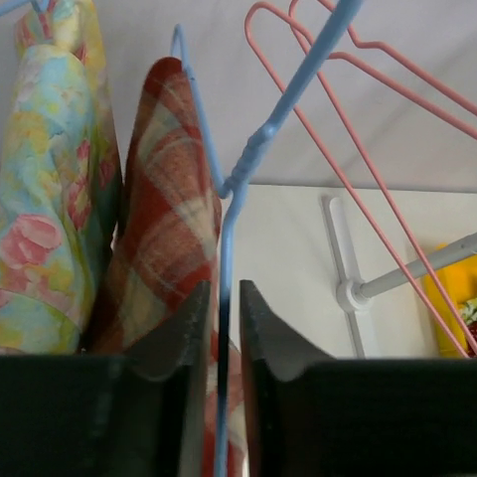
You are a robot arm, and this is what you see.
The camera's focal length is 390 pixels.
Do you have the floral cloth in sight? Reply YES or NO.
YES.
